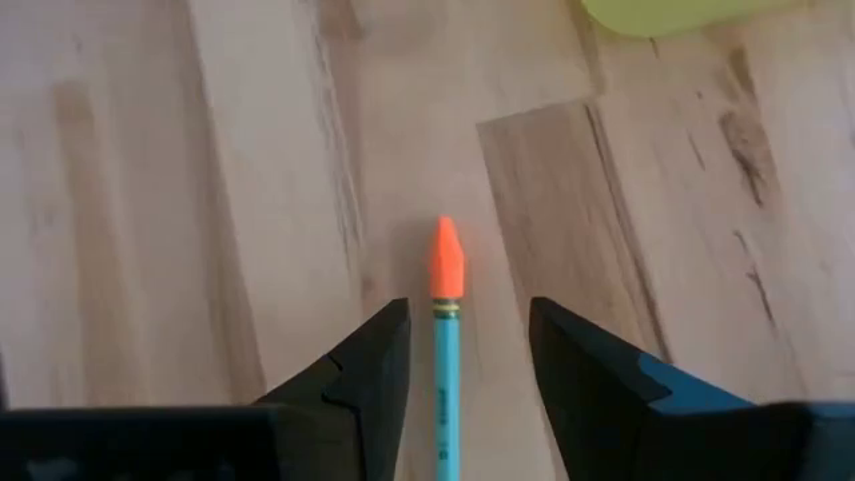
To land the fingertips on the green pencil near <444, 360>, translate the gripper 0.8 centimeters left, 2.4 centimeters down and 1.5 centimeters forward.
